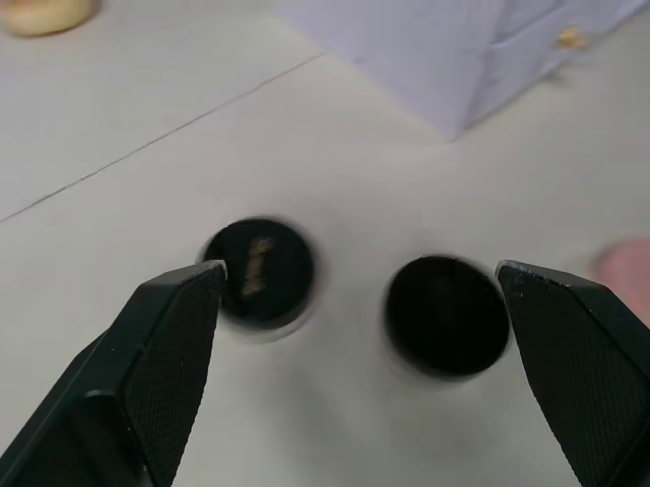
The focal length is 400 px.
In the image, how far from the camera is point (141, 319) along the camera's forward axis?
0.065 meters

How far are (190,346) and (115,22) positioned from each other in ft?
1.209

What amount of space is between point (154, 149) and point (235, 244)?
0.388 feet

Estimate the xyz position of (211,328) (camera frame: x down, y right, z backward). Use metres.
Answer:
(0.020, -0.026, -0.091)

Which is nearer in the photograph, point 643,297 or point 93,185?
point 643,297

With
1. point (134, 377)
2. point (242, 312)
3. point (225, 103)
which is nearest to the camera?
point (134, 377)

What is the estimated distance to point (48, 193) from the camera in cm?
23.4

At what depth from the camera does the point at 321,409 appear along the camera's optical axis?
15.1 cm

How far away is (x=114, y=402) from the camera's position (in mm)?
54

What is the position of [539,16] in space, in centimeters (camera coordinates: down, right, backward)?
(-11.4, 10.9, -20.1)

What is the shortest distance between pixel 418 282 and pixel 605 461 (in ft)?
0.328

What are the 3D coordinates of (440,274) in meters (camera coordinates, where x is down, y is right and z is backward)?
(0.014, 0.047, -0.163)

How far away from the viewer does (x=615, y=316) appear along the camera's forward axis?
67 millimetres

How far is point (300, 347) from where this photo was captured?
17.1cm

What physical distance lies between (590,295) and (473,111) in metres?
0.183

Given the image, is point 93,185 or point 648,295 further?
point 93,185

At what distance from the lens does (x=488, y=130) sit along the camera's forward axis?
250 millimetres

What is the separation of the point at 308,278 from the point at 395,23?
0.510ft

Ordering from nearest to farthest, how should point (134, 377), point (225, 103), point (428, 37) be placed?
point (134, 377) → point (428, 37) → point (225, 103)

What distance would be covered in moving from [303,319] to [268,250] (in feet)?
0.113

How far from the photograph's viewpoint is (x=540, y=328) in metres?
0.083

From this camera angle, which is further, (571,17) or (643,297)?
(571,17)

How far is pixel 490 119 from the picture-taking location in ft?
0.835
